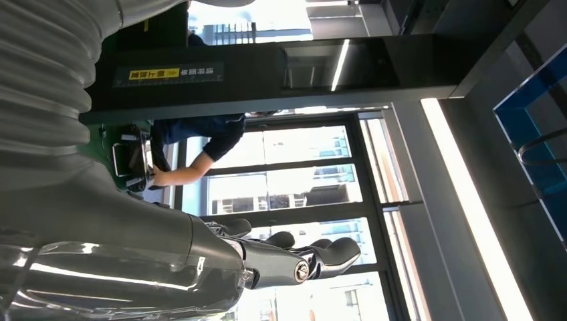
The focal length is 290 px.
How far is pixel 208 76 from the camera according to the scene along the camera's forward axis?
530 millimetres

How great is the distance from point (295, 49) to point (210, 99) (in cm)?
19.9

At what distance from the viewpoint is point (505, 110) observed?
1503 millimetres

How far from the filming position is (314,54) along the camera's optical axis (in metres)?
0.562

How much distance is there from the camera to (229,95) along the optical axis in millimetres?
513

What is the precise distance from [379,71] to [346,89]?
0.257 feet

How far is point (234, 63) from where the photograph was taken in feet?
1.788

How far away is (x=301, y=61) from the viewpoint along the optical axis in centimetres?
55.4

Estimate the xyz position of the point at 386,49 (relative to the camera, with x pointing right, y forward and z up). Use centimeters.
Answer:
(20.7, 57.1, 23.0)

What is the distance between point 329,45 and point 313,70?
0.243 feet

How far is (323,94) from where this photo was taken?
1.721ft

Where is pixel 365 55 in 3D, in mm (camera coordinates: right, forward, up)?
(163, 565, 215)

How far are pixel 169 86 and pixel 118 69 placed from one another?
121 millimetres

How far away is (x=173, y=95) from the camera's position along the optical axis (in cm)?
51.6

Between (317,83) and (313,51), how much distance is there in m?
0.079

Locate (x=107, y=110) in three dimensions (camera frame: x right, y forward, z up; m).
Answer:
(-0.313, 0.512, 0.096)

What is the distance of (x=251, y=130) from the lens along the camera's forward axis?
3.303 metres

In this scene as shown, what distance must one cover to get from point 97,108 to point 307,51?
404 mm
